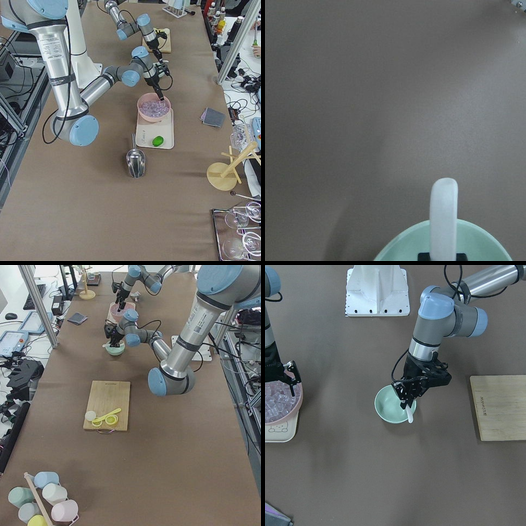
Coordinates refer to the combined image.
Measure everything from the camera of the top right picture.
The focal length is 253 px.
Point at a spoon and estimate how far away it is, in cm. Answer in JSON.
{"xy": [445, 217], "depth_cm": 15.8}
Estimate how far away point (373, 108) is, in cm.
26.7
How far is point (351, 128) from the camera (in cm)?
25.1
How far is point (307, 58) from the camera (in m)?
0.259
